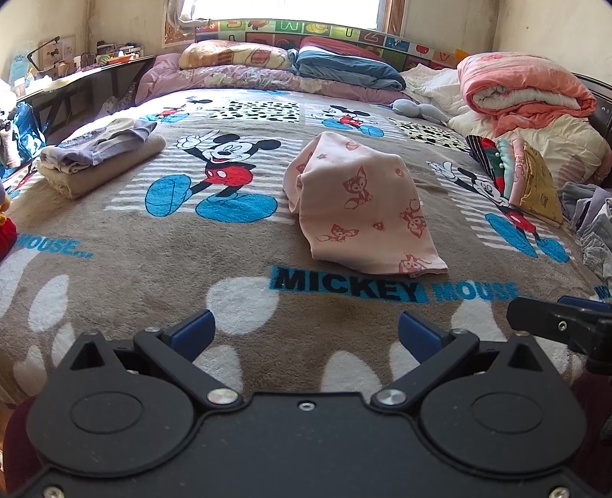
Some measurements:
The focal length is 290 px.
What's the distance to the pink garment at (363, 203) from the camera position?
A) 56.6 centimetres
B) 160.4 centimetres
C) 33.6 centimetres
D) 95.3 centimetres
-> C) 33.6 centimetres
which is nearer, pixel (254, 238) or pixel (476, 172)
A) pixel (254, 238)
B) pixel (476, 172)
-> A) pixel (254, 238)
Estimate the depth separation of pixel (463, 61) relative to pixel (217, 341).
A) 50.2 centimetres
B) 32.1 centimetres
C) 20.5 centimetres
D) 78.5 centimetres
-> D) 78.5 centimetres
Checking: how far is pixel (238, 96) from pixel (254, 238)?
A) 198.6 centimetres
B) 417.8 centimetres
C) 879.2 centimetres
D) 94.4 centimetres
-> D) 94.4 centimetres
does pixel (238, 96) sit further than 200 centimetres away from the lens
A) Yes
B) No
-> B) No
